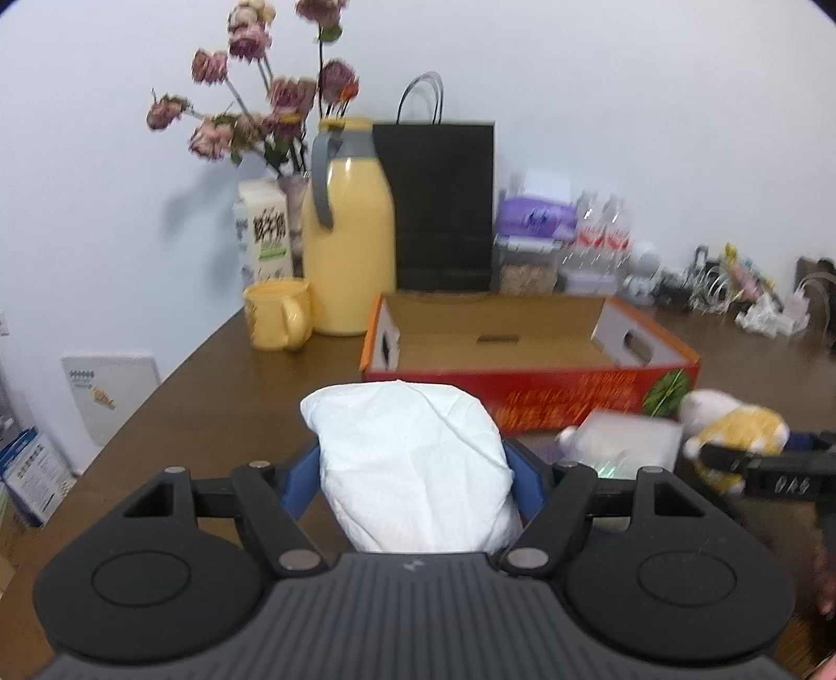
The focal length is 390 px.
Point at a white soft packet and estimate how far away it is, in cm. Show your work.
Position in the image: (413, 461)
Endpoints: (320, 473), (508, 463)
Size in pixels = √((508 - 320)² + (473 - 463)²) = 188 px
Physical size ≈ 6.5 cm
Depth = focal length · physical size / size in pixels = 390 · 6.5 / 188 = 13.5 cm
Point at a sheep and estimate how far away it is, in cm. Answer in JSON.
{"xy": [732, 434], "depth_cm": 20.9}
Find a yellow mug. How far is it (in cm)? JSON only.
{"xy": [277, 314], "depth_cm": 49.4}
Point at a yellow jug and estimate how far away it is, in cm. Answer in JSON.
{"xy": [350, 251], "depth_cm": 52.0}
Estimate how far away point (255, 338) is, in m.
0.516
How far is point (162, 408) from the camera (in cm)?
37.2
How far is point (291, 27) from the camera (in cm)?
56.9
